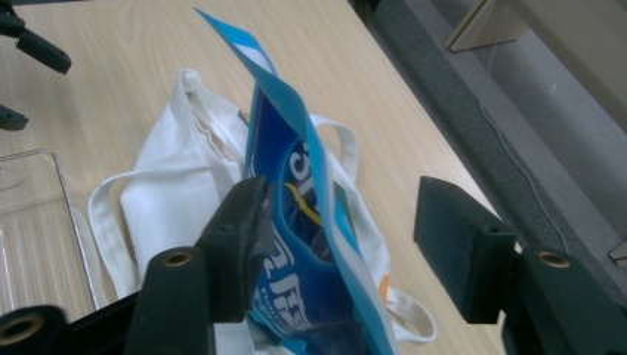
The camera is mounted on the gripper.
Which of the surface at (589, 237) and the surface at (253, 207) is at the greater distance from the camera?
surface at (589, 237)
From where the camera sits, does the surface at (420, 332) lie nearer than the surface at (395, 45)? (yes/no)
Yes
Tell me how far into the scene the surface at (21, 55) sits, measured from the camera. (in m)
0.371
